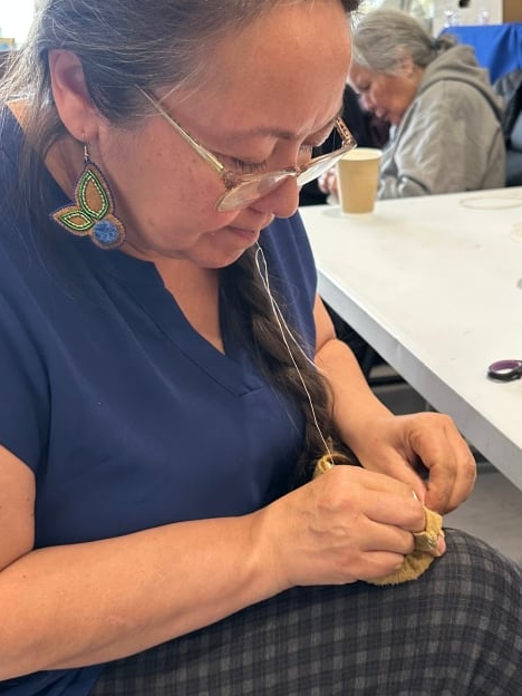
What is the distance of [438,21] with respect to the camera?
3702 millimetres

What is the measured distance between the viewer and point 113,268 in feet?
2.38

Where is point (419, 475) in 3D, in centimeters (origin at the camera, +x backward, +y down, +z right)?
(-85, 13, 17)

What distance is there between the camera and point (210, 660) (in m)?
0.71

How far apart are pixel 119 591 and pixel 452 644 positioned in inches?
10.8

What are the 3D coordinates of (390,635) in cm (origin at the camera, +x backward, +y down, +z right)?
(-69, 24, 11)

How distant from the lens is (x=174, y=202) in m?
0.68

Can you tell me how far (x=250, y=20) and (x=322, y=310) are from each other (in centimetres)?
51

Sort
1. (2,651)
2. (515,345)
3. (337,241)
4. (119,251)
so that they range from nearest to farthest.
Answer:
(2,651), (119,251), (515,345), (337,241)

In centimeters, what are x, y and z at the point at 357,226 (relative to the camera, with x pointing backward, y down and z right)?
(-151, -22, 18)

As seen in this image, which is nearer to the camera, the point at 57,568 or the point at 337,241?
the point at 57,568

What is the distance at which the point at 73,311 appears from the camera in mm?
683

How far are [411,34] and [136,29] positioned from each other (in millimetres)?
2056

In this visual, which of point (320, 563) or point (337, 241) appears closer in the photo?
point (320, 563)

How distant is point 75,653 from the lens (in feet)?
2.08

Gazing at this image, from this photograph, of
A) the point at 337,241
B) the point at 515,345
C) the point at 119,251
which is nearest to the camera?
the point at 119,251

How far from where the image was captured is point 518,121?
243cm

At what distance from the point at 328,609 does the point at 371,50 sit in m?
2.11

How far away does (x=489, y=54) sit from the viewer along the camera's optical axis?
300cm

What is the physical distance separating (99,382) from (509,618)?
1.30 feet

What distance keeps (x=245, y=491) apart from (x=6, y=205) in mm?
317

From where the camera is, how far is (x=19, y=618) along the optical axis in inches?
23.9

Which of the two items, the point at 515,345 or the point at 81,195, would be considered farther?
the point at 515,345
